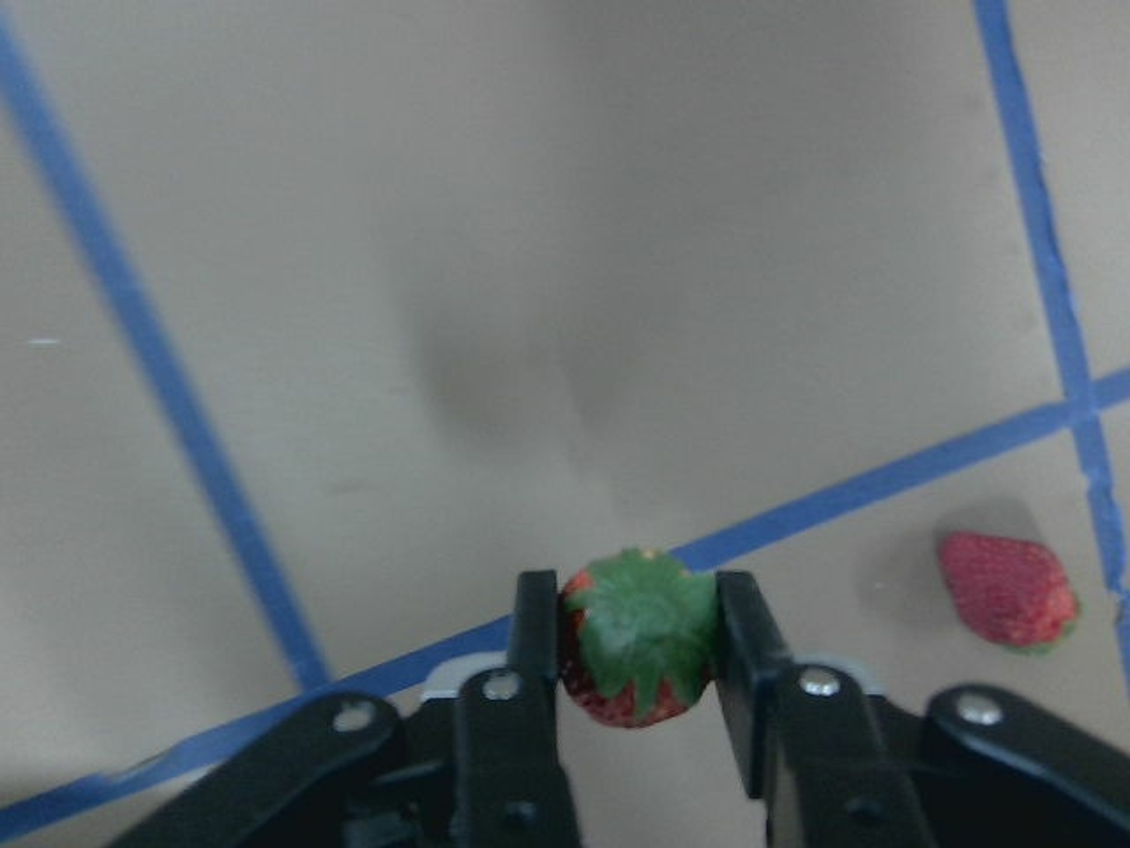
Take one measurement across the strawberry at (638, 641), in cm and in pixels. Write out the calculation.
True span ~ 3.1 cm
Edge pixels: (638, 550), (638, 726)
Span in pixels = 726 - 550 = 176 px
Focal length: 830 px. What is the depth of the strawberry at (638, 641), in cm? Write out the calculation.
Distance from the camera = focal length * true span / span in pixels = 830 * 3.1 / 176 = 14.6 cm
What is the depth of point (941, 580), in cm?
25.0
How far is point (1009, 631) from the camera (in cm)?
22.7
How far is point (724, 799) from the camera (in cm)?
25.2
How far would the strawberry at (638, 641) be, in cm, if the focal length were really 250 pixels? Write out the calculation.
Distance from the camera = focal length * true span / span in pixels = 250 * 3.1 / 176 = 4.4 cm
